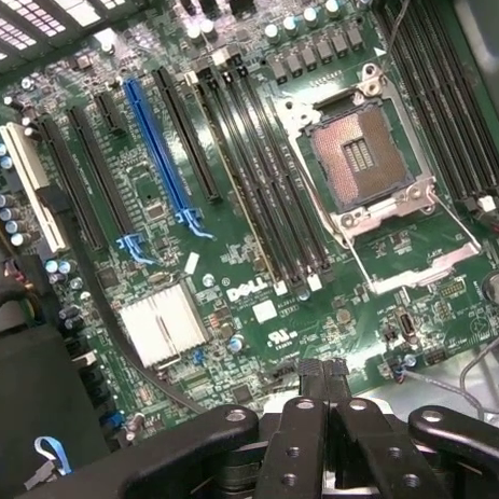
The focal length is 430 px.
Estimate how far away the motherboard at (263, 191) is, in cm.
27.5
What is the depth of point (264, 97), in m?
0.271
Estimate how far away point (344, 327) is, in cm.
27.7
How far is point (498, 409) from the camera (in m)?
0.290
